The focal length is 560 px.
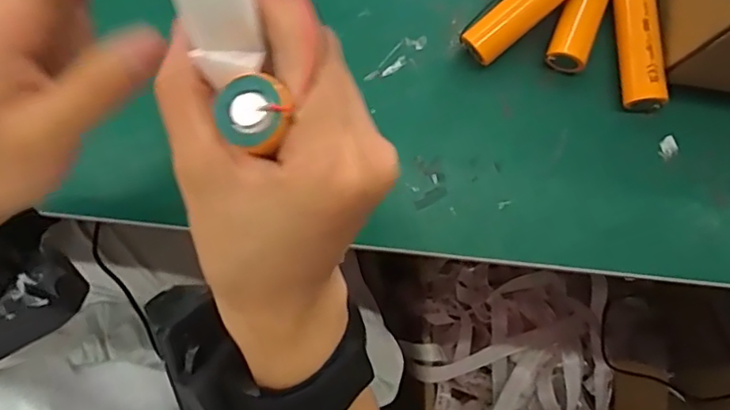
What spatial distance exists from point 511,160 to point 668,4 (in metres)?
0.122

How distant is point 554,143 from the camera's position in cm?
31.2

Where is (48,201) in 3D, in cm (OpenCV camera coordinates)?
(-17.3, -0.3, 30.2)

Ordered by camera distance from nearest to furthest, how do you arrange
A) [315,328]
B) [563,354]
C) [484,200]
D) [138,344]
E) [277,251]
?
[277,251]
[315,328]
[484,200]
[138,344]
[563,354]

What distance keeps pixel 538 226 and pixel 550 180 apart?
0.089ft

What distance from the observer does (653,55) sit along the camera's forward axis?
0.963ft

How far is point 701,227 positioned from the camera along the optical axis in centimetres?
30.3

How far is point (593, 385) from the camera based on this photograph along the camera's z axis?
0.759 m

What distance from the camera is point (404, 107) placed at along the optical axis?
314 mm

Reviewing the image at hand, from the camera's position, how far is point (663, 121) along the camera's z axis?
1.017ft

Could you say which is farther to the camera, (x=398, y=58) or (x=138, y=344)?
(x=138, y=344)

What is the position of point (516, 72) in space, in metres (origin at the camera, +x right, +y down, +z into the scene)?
(0.087, -0.076, 0.315)

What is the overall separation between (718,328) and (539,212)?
606 mm

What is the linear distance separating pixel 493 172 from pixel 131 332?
0.268 metres

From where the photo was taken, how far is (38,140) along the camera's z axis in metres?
0.183

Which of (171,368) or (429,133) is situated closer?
(171,368)

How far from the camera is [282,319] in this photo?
196 mm

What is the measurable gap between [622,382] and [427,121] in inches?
24.59

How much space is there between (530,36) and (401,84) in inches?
3.13

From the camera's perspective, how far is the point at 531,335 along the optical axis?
71.3 cm

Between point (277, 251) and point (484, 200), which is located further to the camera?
point (484, 200)

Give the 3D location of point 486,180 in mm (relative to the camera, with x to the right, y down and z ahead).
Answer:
(67, -14, 308)

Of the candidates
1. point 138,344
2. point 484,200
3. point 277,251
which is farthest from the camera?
point 138,344
